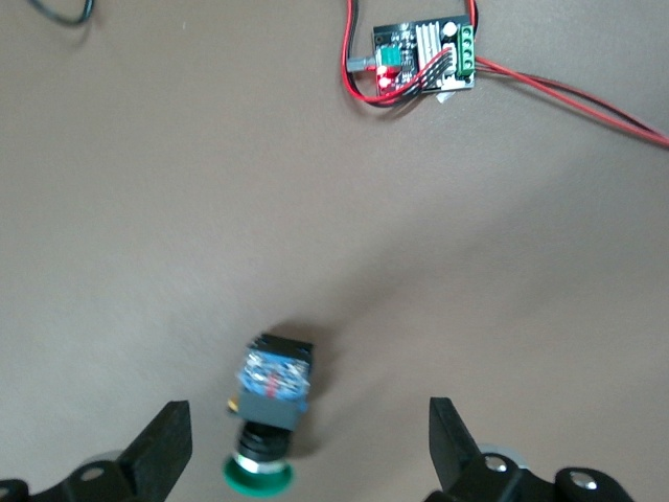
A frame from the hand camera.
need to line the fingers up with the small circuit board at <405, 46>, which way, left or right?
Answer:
right
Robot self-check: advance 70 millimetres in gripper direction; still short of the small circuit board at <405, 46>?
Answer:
no
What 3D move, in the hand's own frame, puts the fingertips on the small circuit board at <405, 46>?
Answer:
44 millimetres right, 164 millimetres up, 54 millimetres forward
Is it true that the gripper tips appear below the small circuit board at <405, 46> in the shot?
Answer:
yes
